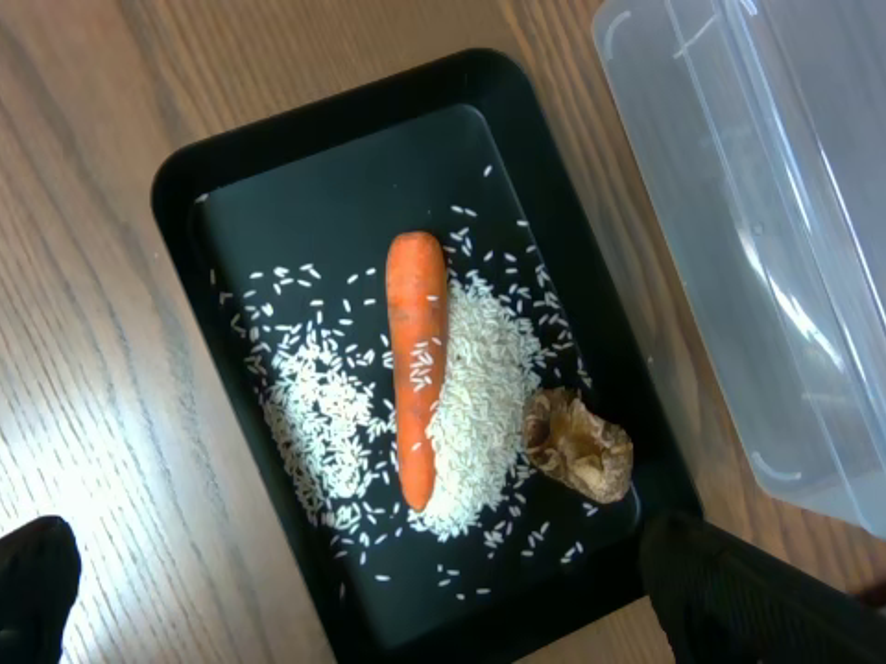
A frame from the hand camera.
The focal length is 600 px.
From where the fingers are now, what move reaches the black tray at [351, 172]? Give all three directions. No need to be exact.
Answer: 1 cm left, 1 cm up, 25 cm forward.
